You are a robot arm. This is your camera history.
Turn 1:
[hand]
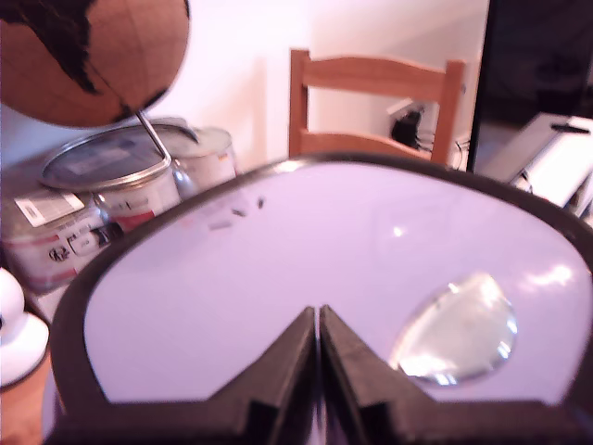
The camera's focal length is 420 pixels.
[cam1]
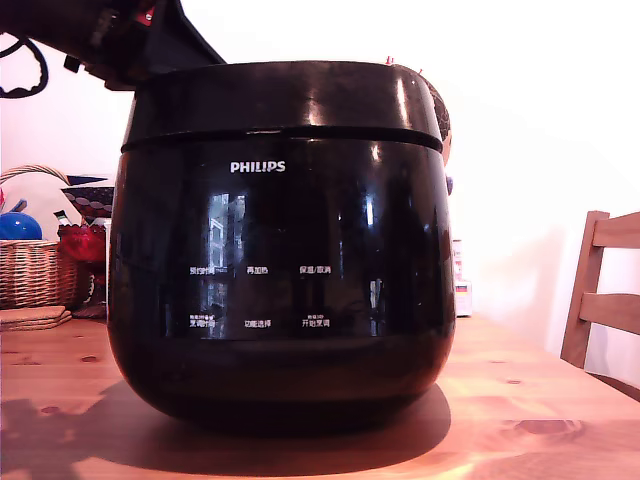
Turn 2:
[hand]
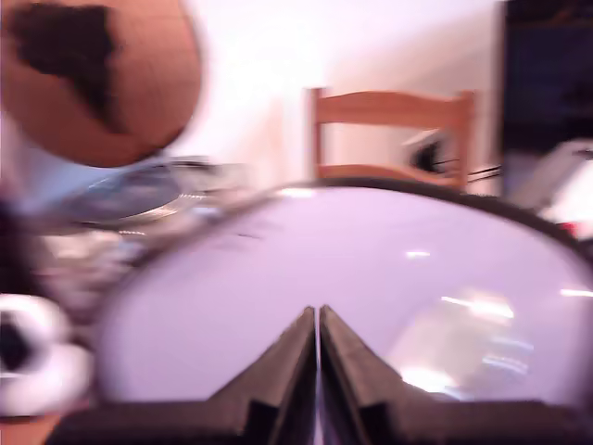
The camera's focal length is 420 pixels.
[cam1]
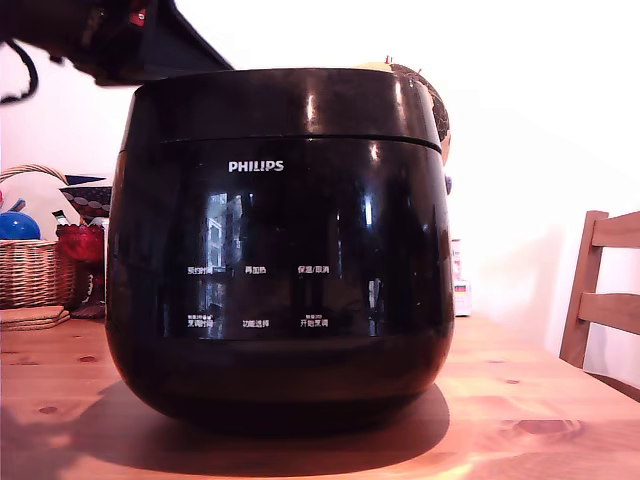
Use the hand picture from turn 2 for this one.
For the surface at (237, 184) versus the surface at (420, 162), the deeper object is the surface at (420, 162).
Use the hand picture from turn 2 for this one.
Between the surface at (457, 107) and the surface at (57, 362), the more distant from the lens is the surface at (457, 107).
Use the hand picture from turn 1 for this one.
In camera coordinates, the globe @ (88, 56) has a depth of 40.9 centimeters.
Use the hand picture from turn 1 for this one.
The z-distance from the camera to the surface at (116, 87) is 45.1 centimeters.
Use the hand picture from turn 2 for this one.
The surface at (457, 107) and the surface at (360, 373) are 66.7 centimeters apart.
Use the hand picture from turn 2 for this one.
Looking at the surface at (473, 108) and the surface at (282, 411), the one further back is the surface at (473, 108).
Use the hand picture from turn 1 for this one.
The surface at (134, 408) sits 5.8 centimeters from the camera.
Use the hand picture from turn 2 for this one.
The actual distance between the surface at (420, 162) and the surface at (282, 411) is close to 115.6 centimeters.
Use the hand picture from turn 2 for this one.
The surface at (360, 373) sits 8.9 centimeters from the camera.
